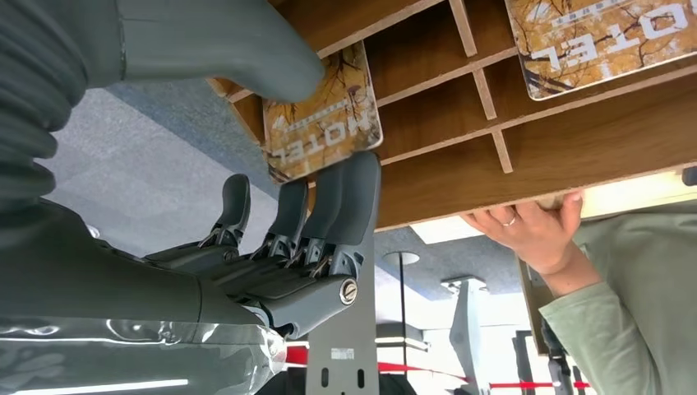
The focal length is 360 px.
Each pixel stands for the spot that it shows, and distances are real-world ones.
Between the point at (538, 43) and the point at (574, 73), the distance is 1.2 cm.
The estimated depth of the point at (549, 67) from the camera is 8.8 cm.
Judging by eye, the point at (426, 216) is 13.6 cm from the camera.
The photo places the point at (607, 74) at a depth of 8.2 cm.
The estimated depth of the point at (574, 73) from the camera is 8.5 cm.
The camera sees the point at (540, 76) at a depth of 8.9 cm.
